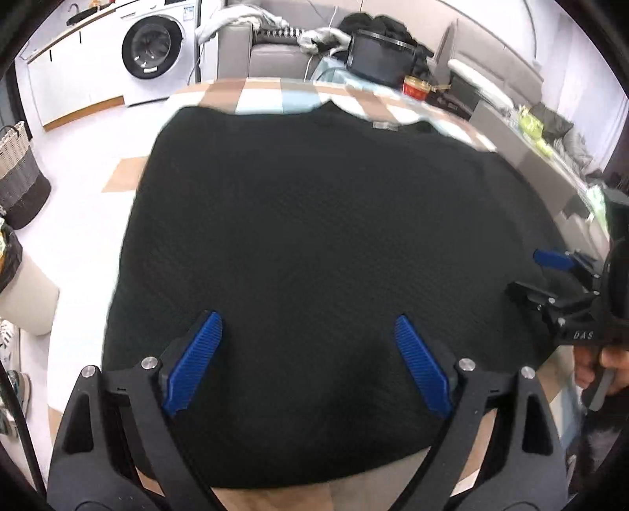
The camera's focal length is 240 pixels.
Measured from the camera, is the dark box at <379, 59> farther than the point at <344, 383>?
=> Yes.
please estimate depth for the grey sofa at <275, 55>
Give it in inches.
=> 45.5in.
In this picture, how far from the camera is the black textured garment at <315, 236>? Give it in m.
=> 0.165m.
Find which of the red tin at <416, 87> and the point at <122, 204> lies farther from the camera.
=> The red tin at <416, 87>.
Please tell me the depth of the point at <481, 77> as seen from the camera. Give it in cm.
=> 161.1cm.
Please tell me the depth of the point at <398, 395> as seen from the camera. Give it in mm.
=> 110mm.
